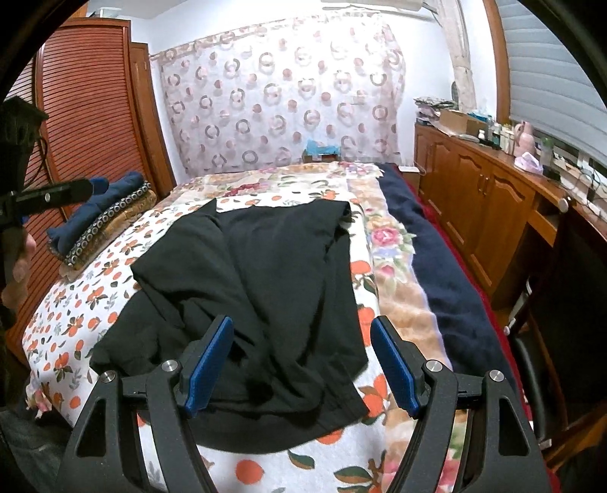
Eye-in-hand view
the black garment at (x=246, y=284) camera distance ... 208 mm
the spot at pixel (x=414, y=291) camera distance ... 512 mm
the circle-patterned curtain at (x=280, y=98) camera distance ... 1625 mm
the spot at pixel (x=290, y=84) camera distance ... 1548 mm
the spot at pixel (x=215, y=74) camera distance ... 1476 mm
